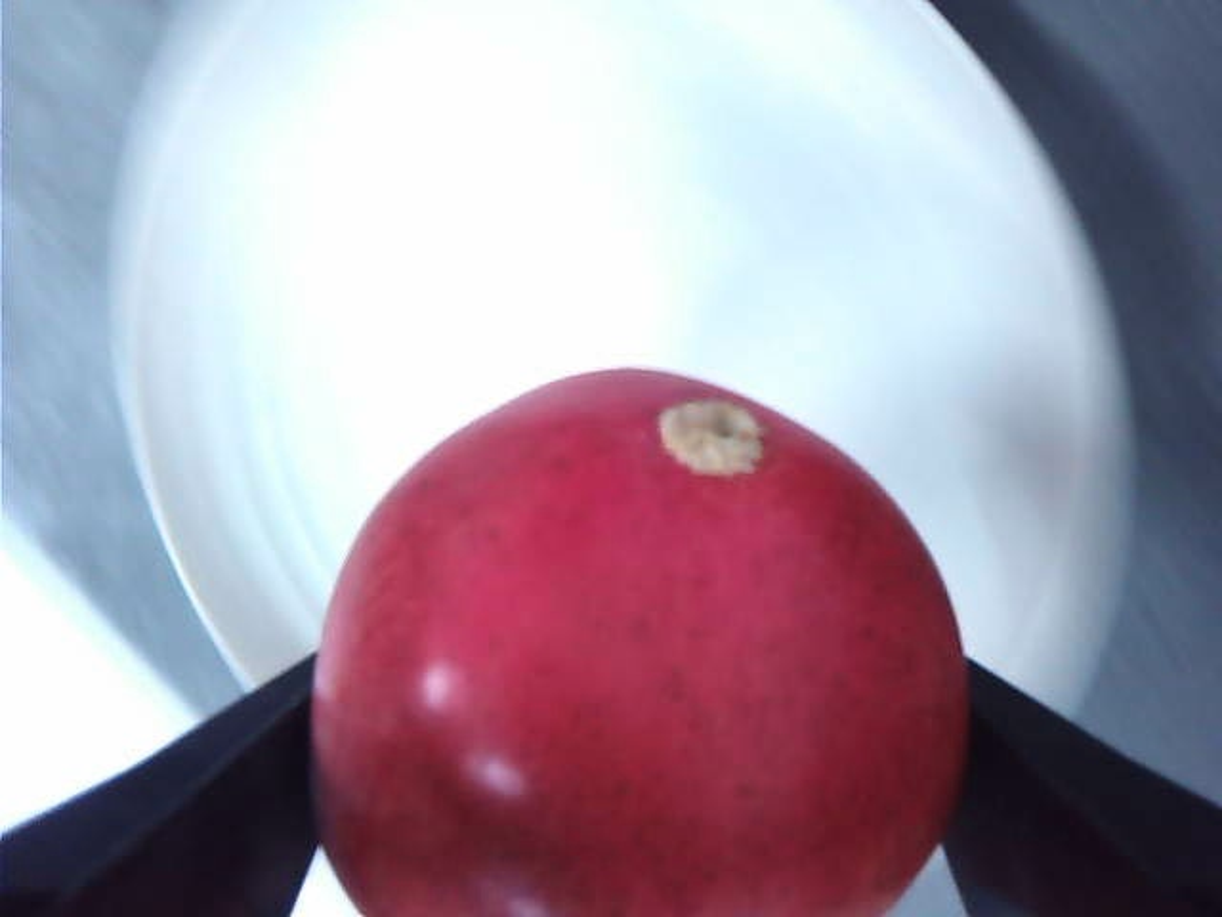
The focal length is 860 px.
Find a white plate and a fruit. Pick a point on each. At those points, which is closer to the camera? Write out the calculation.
White plate: pixel (405, 214), depth ≈ 19.7 cm
Fruit: pixel (642, 669), depth ≈ 7.4 cm
Comparison: 7.4 < 19.7
Closer: fruit
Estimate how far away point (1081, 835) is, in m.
0.073
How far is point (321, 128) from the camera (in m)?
0.197
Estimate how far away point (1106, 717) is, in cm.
17.9
